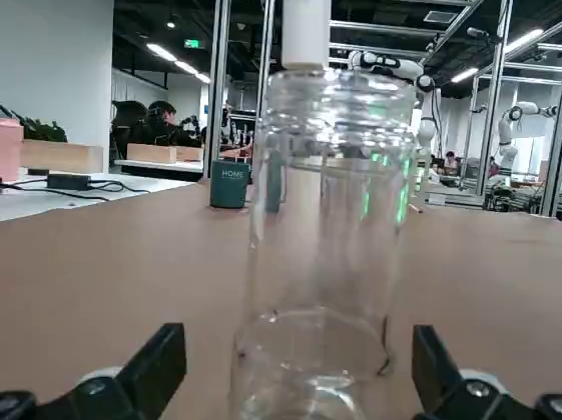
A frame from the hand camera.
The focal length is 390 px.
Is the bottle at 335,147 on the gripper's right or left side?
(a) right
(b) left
a
